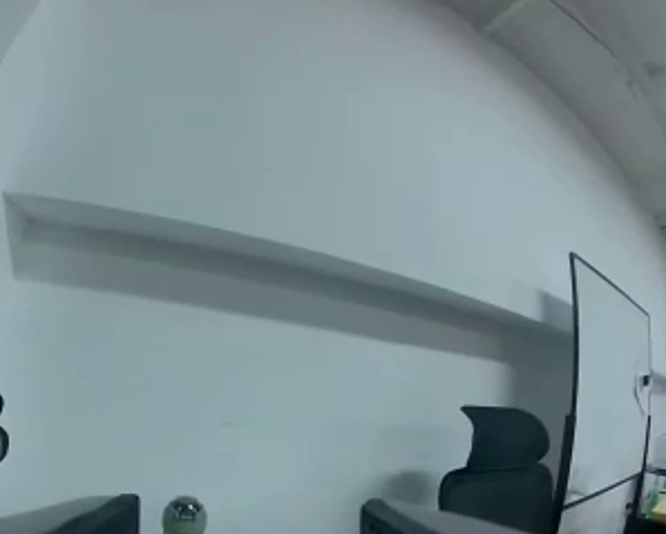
Question: Let me know the depth of the surface at (394,83). Tell me briefly.
Answer: The camera is 46 inches from the surface at (394,83).

Question: how far the surface at (441,54) from the surface at (394,83)
Tell me briefly.
Answer: About 19 inches apart.

Question: Guess how far the surface at (441,54) is from the lens. Tell me briefly.
Answer: Roughly 56 inches.

Question: Estimate the distance between the camera and the surface at (519,313). Tell me briefly.
Answer: It's roughly 47 inches from the lens.

Question: Checking: how far is the surface at (414,68) from my camera right now? Tell me briefly.
Answer: 50 inches, roughly.

